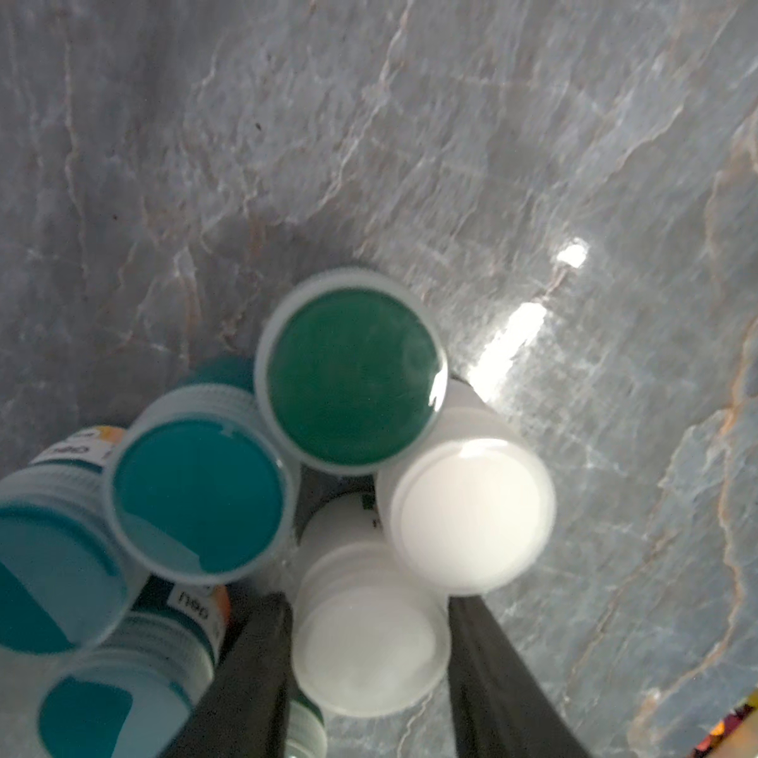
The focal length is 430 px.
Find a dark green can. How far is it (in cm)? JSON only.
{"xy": [354, 374], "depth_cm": 7.1}
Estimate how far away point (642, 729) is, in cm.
14.9
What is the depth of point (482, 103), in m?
0.091
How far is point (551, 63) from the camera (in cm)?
9.0
